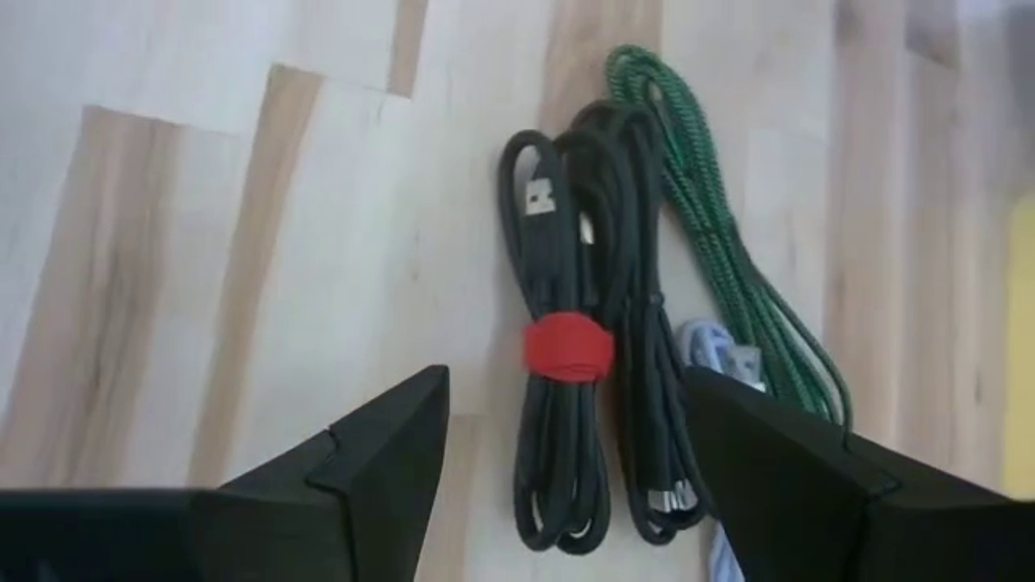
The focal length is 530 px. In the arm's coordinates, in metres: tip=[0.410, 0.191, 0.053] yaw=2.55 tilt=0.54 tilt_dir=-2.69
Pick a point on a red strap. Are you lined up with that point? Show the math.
Red strap: at (565, 346)
Where the gripper would land: (493, 369)
Offset right in the image ≈ 0.014 m
Offset up in the image ≈ 0.007 m
Image right, in the arm's axes = (cos(yaw), sin(yaw)) = (cos(2.55), sin(2.55)) = (-0.830, 0.558)
Image up, in the arm's axes = (-sin(yaw), cos(yaw)) = (-0.558, -0.830)
Move = offset right * image right + offset up * image up = 0.014 * (-0.830, 0.558) + 0.007 * (-0.558, -0.830) = (-0.016, 0.002) m
Target = tip + move = (0.410, 0.191) + (-0.016, 0.002) = (0.394, 0.193) m
Length of the move = sqrt((-0.016)^2 + 0.002^2) = 0.016 m
Lined up (within 0.02 m)? 0.016 < 0.02, so yes
